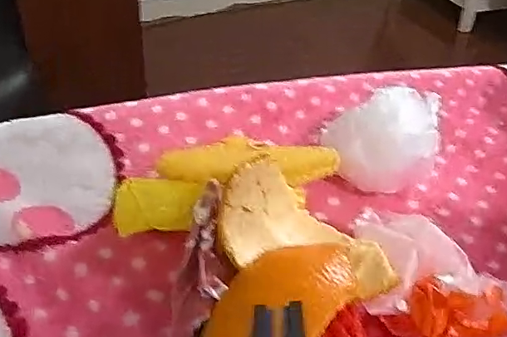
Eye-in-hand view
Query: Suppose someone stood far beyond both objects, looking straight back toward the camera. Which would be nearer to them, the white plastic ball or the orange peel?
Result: the white plastic ball
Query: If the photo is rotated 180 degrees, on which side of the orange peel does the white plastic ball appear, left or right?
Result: left
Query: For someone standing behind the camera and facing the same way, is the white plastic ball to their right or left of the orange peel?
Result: right
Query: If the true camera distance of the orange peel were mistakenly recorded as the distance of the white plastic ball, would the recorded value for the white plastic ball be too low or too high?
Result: too low
